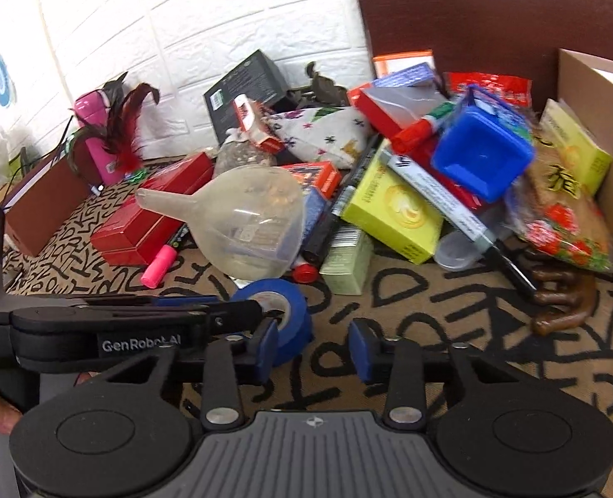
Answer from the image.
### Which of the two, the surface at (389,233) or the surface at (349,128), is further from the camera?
The surface at (349,128)

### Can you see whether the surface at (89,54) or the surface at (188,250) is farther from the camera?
The surface at (89,54)

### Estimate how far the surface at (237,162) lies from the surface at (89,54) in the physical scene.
50.3 cm

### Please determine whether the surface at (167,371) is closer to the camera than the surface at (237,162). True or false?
True

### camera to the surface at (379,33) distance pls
29.1 cm

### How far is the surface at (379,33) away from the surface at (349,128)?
14.5 cm

